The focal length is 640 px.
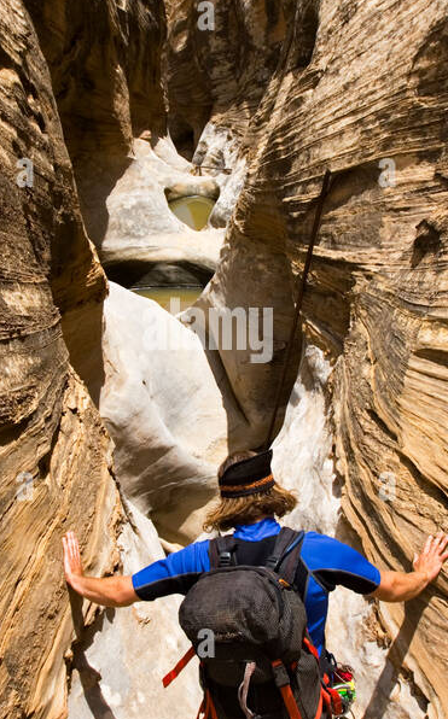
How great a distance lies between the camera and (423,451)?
392cm

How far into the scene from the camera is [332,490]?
527 centimetres

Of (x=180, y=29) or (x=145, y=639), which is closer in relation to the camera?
(x=145, y=639)

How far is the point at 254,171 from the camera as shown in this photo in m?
8.57

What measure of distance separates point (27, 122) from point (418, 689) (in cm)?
449

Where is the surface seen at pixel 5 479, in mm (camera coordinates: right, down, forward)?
(-1195, 659, 3427)

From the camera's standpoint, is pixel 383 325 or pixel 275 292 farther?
pixel 275 292

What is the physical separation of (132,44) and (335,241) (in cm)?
703

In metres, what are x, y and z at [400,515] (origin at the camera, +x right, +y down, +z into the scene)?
(1.10, 0.99, 4.01)

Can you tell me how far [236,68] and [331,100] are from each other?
1106cm

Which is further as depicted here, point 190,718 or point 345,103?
point 345,103

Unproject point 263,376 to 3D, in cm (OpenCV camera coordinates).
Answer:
(56, 27, 926)

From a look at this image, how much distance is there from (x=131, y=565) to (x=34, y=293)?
2218 mm

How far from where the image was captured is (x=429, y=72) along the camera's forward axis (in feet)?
16.1

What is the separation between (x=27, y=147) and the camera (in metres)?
4.62

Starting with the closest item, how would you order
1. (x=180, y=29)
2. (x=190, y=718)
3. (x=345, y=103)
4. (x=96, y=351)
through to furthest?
(x=190, y=718) < (x=345, y=103) < (x=96, y=351) < (x=180, y=29)

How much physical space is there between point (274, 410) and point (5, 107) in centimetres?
535

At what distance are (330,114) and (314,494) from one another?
3581 millimetres

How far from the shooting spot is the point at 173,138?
21.2m

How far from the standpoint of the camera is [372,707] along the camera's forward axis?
371cm

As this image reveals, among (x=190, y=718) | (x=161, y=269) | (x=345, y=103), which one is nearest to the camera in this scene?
(x=190, y=718)

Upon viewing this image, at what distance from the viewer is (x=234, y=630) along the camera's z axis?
2.73 meters

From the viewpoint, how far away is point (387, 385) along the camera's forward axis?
181 inches
